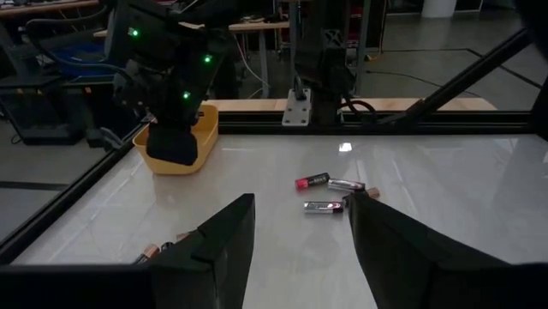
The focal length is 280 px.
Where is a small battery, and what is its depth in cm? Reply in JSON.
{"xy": [314, 207], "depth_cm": 34.8}
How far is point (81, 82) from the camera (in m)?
2.08
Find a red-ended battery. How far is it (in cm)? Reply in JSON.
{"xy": [314, 180], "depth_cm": 39.5}
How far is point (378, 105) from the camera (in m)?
0.61
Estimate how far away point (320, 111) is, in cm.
50.6
